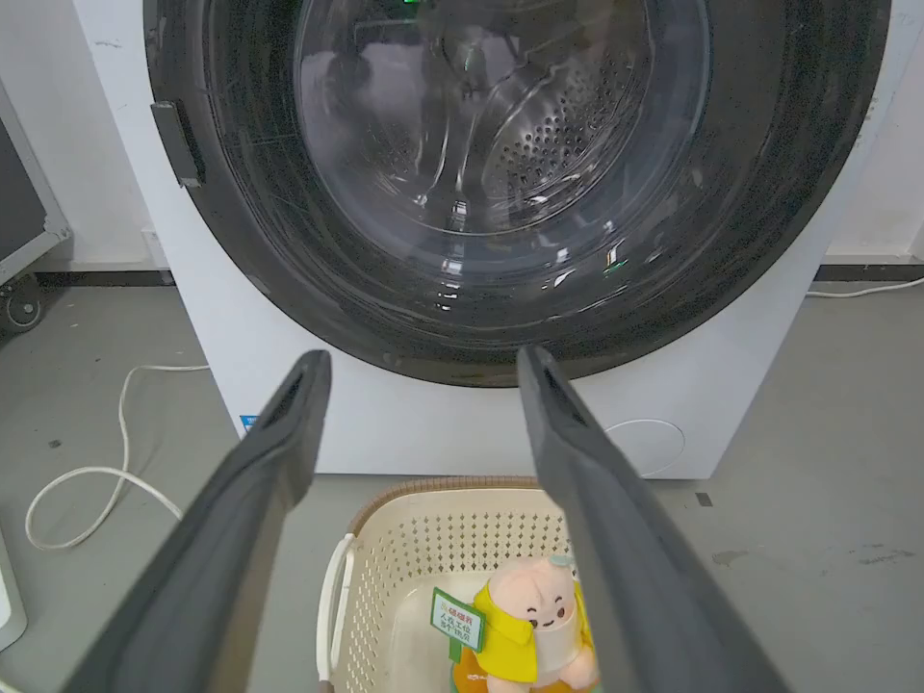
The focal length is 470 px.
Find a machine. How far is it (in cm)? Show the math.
Location: (422, 358)
Endpoints: (161, 239), (830, 239)
Size in the image = 830 - 161 = 669 px
True size ≈ 59.1 cm
Depth = focal length * true size / size in the image = 470 * 59.1 / 669 = 41.5 cm
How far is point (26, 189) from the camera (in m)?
0.941
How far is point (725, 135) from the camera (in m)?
0.333
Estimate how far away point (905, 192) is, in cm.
89.1
